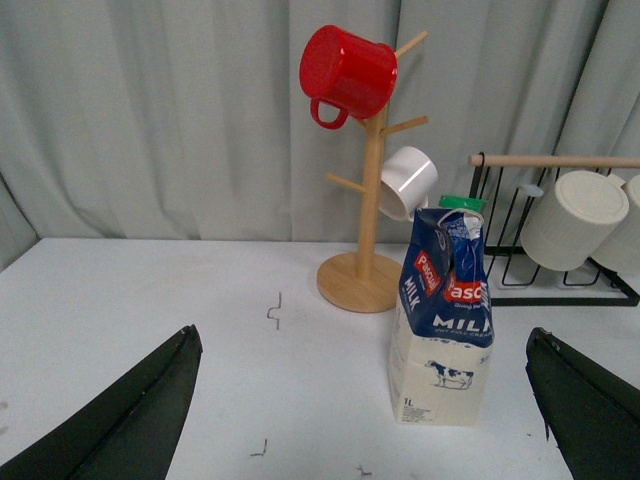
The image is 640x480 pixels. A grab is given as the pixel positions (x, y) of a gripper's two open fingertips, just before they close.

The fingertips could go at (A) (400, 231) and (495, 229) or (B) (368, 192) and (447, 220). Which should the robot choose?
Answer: A

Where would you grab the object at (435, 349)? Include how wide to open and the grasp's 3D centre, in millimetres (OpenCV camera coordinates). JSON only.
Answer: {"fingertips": [[401, 245], [503, 231]], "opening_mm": 90, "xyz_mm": [104, -6, 308]}

